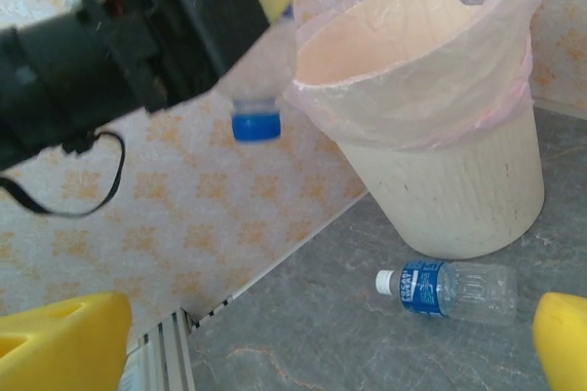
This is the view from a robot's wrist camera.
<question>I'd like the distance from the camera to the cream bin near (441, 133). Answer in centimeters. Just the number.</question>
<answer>38.6</answer>
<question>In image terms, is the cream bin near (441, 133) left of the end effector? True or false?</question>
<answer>false</answer>
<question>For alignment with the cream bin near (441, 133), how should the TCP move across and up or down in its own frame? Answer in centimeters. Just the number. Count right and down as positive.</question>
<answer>(10.5, 7.3)</answer>
